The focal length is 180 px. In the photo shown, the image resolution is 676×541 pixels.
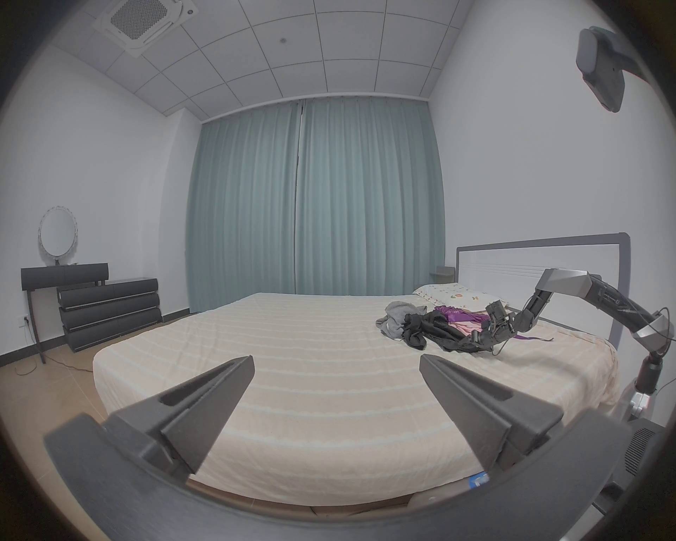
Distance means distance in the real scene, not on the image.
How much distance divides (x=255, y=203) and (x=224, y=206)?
1.481 feet

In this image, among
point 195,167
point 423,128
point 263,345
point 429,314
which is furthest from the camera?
point 195,167

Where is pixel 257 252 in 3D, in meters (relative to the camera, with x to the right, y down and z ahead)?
(-0.930, -0.204, 2.006)

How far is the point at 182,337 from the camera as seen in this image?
599 millimetres

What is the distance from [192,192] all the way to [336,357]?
9.346ft

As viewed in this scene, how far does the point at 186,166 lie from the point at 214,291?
1.82m

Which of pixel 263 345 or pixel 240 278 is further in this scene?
pixel 240 278

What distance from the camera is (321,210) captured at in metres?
1.94

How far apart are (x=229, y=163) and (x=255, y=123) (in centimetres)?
65.8

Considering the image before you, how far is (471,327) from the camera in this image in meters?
0.65

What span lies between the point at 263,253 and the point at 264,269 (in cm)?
18.6

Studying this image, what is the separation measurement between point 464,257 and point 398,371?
1.45 metres

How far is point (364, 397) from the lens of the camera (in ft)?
1.26

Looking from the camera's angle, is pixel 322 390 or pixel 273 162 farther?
pixel 273 162

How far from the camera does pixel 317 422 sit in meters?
0.31

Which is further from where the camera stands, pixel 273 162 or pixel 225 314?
pixel 273 162

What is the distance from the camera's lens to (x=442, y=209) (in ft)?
6.12

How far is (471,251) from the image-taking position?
1365 millimetres

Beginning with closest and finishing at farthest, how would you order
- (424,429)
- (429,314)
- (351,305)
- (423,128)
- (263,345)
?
(424,429) < (263,345) < (429,314) < (351,305) < (423,128)

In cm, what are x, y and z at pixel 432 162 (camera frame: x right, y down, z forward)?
(113.5, -127.7, 182.4)

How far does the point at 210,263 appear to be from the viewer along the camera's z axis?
6.757ft

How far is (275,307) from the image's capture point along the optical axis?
3.945 feet

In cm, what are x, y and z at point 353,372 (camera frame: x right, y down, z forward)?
(4.8, 30.1, 49.6)
